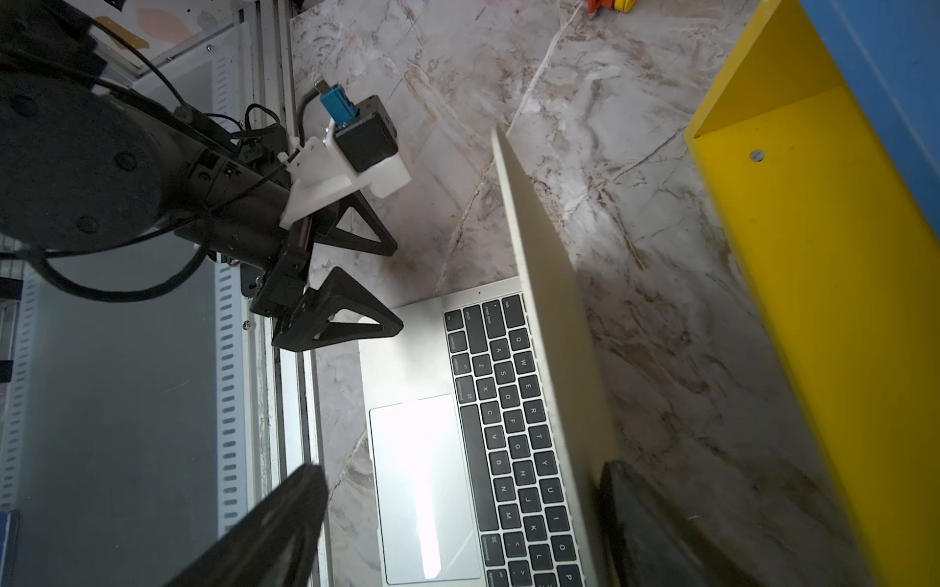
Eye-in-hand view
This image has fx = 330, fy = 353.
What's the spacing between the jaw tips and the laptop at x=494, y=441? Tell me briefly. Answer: roughly 20.2 cm
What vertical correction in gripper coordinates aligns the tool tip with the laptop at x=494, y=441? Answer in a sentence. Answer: The gripper should go 14.6 cm down.
